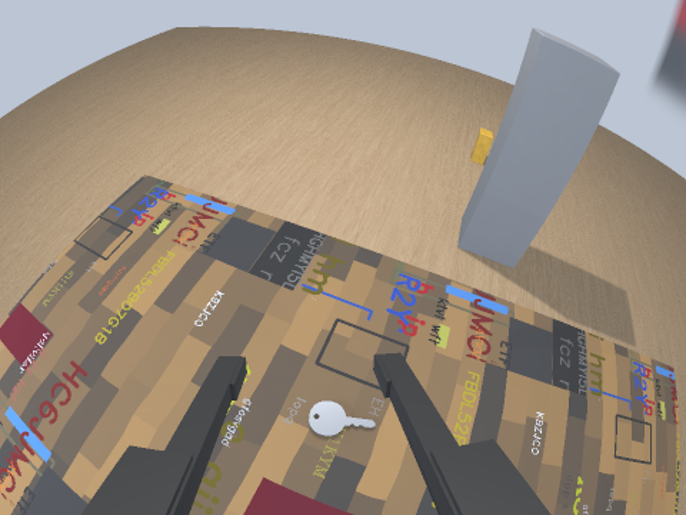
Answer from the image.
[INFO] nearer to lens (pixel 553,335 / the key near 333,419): The key near 333,419
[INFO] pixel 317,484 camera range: 18.9 cm
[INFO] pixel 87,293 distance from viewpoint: 25.2 cm
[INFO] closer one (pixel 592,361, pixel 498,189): Pixel 592,361
